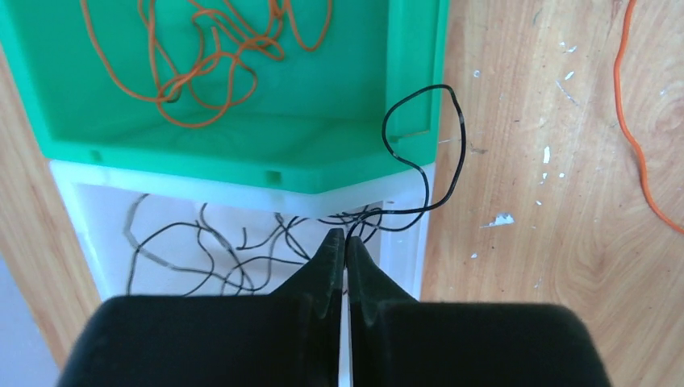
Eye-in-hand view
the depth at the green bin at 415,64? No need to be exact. Approx. 14 cm.
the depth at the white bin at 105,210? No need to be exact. Approx. 18 cm.
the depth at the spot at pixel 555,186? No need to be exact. Approx. 18 cm.
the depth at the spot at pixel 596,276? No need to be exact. Approx. 19 cm.
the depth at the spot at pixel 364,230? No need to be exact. Approx. 21 cm.
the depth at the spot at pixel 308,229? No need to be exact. Approx. 23 cm.
